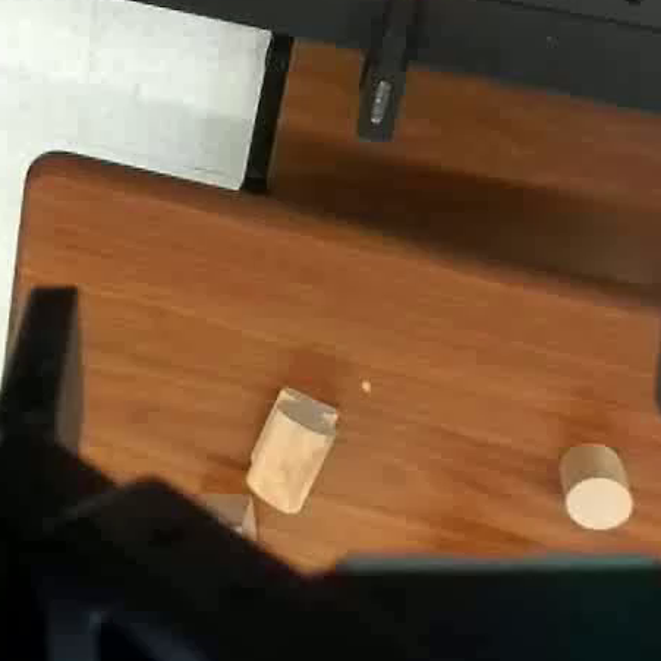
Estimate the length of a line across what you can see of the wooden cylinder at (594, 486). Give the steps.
True size ≈ 4.0 cm
Opposite edges: (585, 444), (604, 530)
Size in pixels = sqrt((604 - 585)^2 + (530 - 444)^2) = 88 px
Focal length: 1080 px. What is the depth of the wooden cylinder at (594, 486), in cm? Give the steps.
Depth = focal length * true size / size in pixels = 1080 * 4.0 / 88 = 49.1 cm
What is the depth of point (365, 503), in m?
0.571
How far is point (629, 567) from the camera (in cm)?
9.8
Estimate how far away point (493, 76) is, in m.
0.495
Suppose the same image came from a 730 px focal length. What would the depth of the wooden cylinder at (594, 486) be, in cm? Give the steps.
Depth = focal length * true size / size in pixels = 730 * 4.0 / 88 = 33.2 cm
